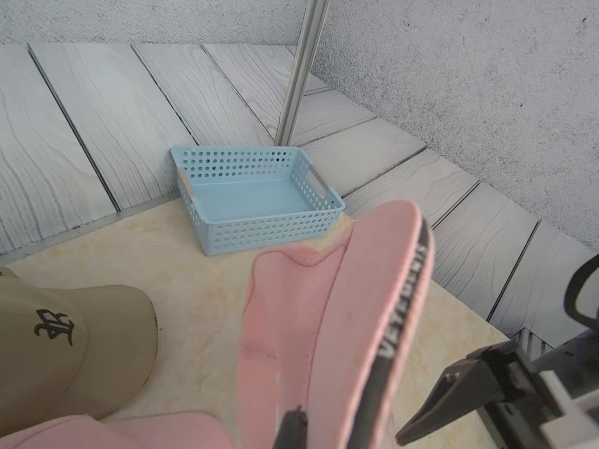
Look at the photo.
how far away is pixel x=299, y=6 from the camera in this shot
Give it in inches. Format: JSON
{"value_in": 26.7}
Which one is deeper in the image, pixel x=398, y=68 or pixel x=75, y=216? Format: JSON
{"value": "pixel x=398, y=68"}
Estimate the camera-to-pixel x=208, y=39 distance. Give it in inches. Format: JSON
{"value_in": 21.8}
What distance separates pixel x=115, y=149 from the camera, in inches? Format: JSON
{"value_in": 20.1}
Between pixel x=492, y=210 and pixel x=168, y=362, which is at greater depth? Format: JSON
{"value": "pixel x=492, y=210"}
